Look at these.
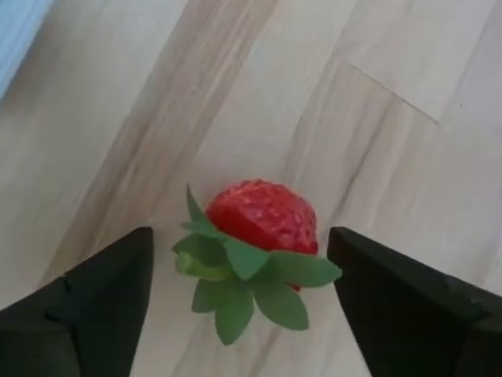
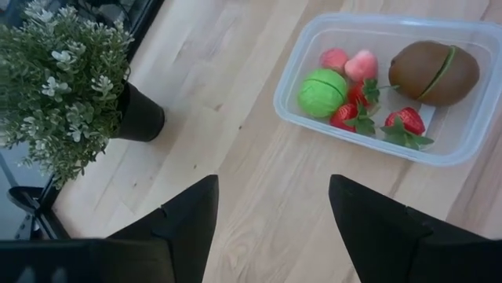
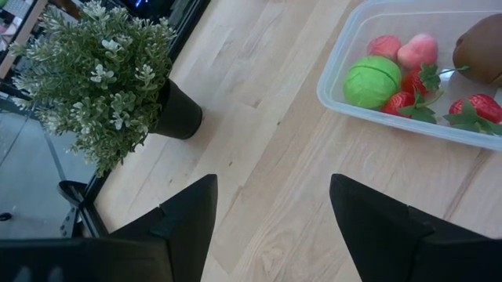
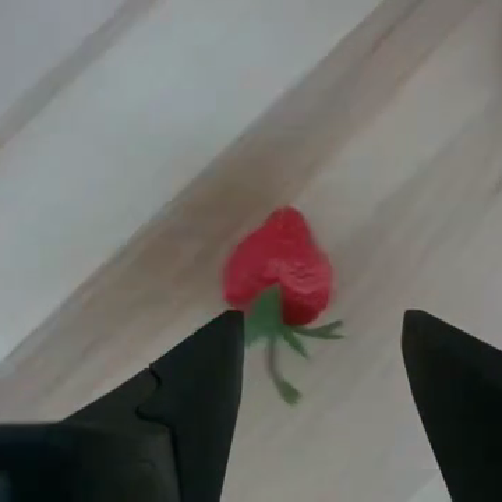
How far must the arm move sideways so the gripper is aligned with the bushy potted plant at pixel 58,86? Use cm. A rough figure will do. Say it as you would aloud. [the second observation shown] left: twenty centimetres
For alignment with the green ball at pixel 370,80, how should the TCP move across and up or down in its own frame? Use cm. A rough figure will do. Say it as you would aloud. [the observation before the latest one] right: ten centimetres, up: three centimetres
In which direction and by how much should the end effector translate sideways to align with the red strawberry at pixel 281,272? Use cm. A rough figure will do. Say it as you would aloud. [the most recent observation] left: one centimetre
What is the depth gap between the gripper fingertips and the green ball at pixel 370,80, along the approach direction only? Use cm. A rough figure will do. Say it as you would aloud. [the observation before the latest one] fourteen centimetres
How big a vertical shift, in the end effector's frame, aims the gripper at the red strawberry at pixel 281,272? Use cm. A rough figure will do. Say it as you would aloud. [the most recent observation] up: one centimetre
